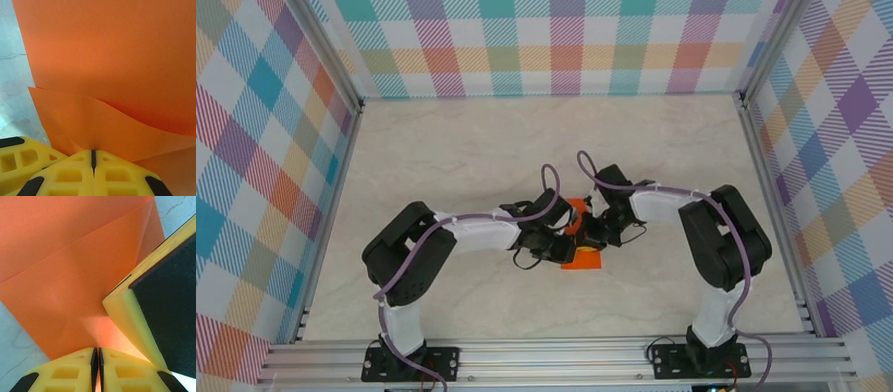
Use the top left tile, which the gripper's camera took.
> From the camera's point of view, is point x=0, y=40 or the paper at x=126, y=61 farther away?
Point x=0, y=40.
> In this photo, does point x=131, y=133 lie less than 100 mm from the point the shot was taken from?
Yes.
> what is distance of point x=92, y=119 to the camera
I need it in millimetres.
Approximately 81 mm.
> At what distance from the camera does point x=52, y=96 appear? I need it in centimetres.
Approximately 9.1 cm.
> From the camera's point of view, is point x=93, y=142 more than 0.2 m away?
No.
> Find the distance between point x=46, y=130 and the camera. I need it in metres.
Approximately 0.111 m.
